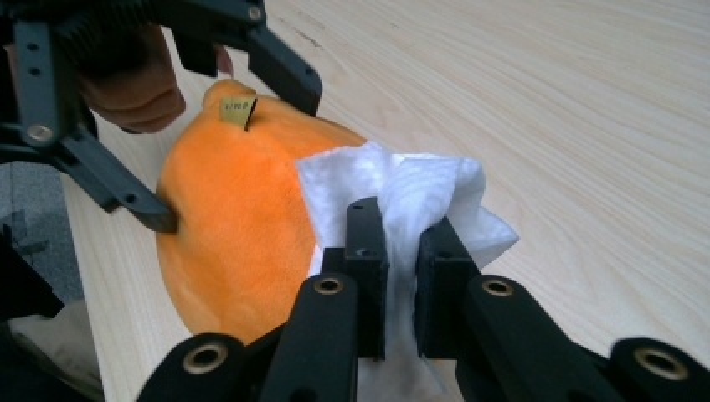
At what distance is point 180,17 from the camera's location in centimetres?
15.4

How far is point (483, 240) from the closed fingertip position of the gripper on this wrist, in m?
0.032

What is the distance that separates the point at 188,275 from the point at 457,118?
8.98 inches

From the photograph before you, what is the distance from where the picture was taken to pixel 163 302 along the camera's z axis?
0.712 ft

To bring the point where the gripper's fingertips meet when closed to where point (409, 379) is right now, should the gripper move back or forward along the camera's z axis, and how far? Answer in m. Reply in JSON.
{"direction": "back", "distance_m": 0.026}

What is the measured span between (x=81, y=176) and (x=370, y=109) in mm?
225

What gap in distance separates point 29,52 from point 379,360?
6.10 inches

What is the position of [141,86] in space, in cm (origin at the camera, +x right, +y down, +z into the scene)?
(-10.6, -5.7, 18.0)

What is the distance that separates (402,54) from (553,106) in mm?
146

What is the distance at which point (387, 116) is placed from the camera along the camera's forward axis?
11.74 inches

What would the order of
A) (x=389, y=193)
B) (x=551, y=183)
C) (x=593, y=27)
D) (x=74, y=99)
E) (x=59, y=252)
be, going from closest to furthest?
(x=389, y=193) < (x=74, y=99) < (x=551, y=183) < (x=593, y=27) < (x=59, y=252)

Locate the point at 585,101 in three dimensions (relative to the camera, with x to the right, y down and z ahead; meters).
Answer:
(0.180, -0.078, 0.282)

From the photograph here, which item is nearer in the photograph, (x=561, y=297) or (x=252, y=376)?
(x=252, y=376)

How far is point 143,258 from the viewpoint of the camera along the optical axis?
23.9 centimetres

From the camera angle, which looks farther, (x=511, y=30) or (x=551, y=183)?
(x=511, y=30)

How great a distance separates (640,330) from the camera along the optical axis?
17.7cm

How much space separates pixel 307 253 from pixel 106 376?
0.168m

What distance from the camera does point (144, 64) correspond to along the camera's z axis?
0.178 m

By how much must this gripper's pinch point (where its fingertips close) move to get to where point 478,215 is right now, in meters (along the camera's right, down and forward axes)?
(0.031, -0.002, 0.004)

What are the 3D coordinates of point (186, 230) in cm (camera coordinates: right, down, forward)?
(-6.4, 1.1, 13.7)

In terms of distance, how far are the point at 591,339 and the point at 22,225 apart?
1.611 m

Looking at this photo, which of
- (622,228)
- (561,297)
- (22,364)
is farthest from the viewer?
(22,364)

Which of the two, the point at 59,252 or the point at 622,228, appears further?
the point at 59,252

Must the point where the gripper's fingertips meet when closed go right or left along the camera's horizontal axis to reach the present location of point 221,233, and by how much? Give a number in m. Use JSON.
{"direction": "left", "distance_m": 0.051}

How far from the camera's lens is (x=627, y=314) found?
183 millimetres

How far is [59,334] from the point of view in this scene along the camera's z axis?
290 mm

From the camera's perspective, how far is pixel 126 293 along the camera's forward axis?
0.734 feet
